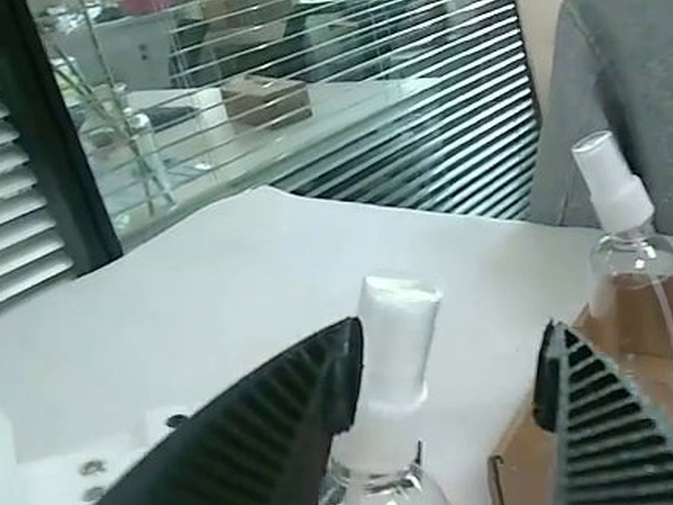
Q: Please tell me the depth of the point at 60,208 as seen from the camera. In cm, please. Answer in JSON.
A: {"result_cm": 81.4}
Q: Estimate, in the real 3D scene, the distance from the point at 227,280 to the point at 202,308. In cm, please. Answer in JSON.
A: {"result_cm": 5.3}
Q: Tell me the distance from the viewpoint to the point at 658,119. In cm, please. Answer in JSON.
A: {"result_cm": 51.3}
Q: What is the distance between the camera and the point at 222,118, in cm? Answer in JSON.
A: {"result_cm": 99.3}
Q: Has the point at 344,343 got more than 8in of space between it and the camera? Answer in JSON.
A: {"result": false}
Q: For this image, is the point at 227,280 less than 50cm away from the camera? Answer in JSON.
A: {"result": false}
